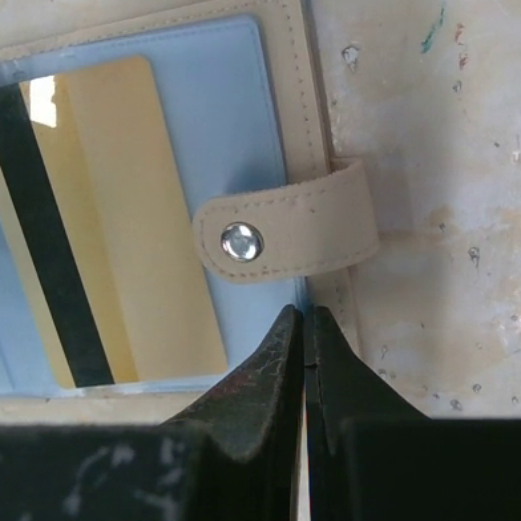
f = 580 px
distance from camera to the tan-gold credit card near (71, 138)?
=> about 14.8 cm
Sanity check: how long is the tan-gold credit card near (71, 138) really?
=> about 8.6 cm
